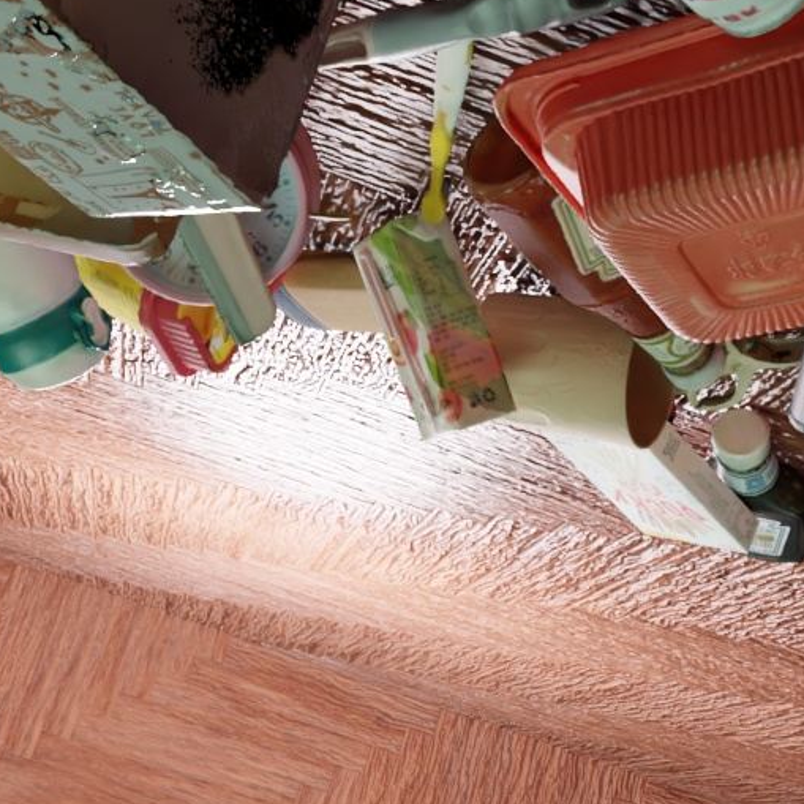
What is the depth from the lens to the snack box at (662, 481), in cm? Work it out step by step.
Opposite edges: (544, 434), (747, 551)
True size parallel to the image plane ≈ 15.5 cm
Apparent size = √((747 - 544)² + (551 - 434)²) = 234 px
Focal length ≈ 1450 px
Depth = focal length · true size / apparent size = 1450 · 15.5 / 234 = 96.0 cm
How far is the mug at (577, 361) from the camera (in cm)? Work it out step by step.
Opposite edges: (481, 301), (658, 439)
True size parallel to the image plane ≈ 13.4 cm
Apparent size = √((658 - 481)² + (439 - 301)²) = 224 px
Depth = focal length · true size / apparent size = 1450 · 13.4 / 224 = 86.7 cm
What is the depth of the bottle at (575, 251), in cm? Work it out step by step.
Opposite edges: (469, 147), (707, 387)
True size parallel to the image plane ≈ 17.0 cm
Apparent size = √((707 - 469)² + (387 - 147)²) = 338 px
Depth = focal length · true size / apparent size = 1450 · 17.0 / 338 = 72.9 cm
